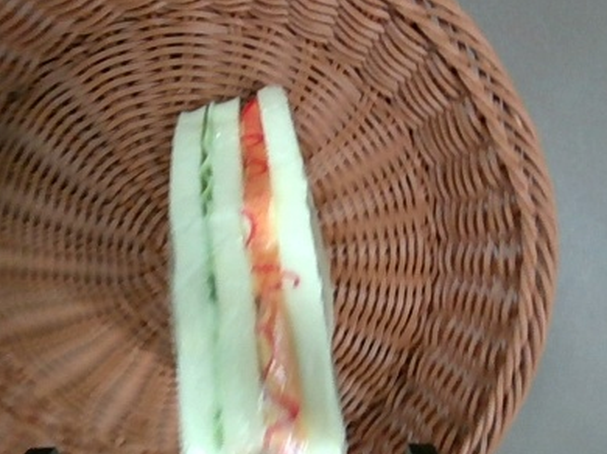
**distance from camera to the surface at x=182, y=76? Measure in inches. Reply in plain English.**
The surface at x=182, y=76 appears at a camera distance of 10.5 inches.

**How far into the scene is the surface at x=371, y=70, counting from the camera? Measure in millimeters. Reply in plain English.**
The camera is separated from the surface at x=371, y=70 by 263 millimeters.

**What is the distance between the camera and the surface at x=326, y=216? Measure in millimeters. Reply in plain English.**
The range from the camera to the surface at x=326, y=216 is 273 millimeters.

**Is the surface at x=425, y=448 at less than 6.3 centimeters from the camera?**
no

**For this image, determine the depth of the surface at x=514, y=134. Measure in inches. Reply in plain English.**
From the viewpoint of this photo, the surface at x=514, y=134 is 9.4 inches away.

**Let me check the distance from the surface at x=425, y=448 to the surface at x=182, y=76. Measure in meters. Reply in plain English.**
distance from the surface at x=425, y=448 to the surface at x=182, y=76 is roughly 0.190 meters

